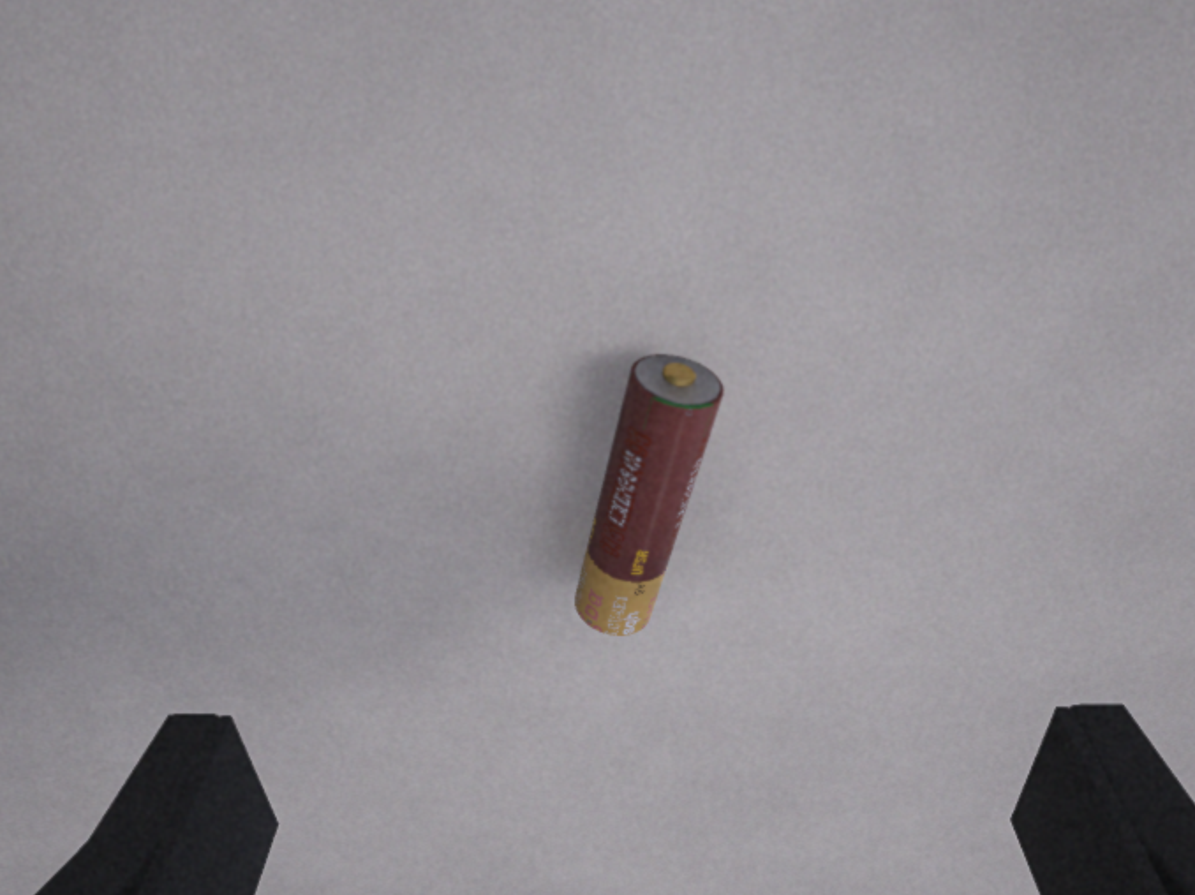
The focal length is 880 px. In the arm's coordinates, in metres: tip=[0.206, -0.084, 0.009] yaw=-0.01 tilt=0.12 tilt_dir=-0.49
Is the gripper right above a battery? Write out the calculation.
Battery: at (645, 490)
Going straight down, the gripper lands at: (609, 560)
Gap right in the image ≈ 0.007 m
Gap up in the image ≈ 0.015 m
Image right, in the arm's axes = (cos(yaw), sin(yaw)) = (cos(-0.01), sin(-0.01)) = (1.000, -0.010)
Image up, in the arm's axes = (-sin(yaw), cos(yaw)) = (0.010, 1.000)
Move = gap right * image right + gap up * image up = 0.007 * (1.000, -0.010) + 0.015 * (0.010, 1.000) = (0.007, 0.015) m
Target = tip + move = (0.206, -0.084) + (0.007, 0.015) = (0.213, -0.069) m
Distance to move = sqrt(0.007^2 + 0.015^2) = 0.017 m
Lined up (within 0.02 m)? 0.017 < 0.02, so yes
